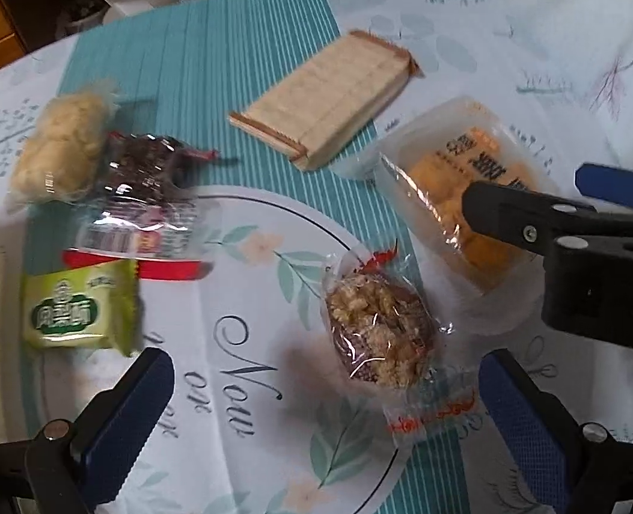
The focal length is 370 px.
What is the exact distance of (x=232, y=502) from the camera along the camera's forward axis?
0.143 meters

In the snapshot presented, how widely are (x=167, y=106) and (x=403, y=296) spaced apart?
0.612ft

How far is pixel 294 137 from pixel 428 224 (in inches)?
3.33

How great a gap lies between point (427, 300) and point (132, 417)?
0.476 feet

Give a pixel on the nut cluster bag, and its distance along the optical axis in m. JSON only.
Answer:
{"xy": [375, 330], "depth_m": 0.146}

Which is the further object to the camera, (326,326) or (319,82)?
(319,82)

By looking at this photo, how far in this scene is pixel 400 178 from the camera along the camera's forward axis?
16.3 centimetres

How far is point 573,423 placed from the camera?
0.066 m

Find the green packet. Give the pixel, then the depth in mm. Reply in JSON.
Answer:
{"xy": [82, 313], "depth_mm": 151}

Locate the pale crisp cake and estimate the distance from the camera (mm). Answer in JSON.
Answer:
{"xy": [59, 145], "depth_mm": 160}

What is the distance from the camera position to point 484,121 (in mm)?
177

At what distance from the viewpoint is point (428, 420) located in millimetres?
137

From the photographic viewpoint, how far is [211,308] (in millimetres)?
174

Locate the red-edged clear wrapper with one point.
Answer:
(137,238)

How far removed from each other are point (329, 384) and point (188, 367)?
67 millimetres

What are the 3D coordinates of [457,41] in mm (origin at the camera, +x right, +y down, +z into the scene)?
(118, -180, 255)

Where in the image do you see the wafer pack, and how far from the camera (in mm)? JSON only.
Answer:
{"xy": [329, 101], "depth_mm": 202}

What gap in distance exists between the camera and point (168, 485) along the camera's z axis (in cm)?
14.3

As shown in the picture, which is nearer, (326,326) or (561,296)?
(561,296)

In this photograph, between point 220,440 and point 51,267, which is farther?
point 51,267

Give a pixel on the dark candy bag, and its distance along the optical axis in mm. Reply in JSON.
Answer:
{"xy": [143, 165], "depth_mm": 178}

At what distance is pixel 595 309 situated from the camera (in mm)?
63

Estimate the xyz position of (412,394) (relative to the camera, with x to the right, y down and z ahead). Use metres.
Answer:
(0.040, 0.058, 0.144)
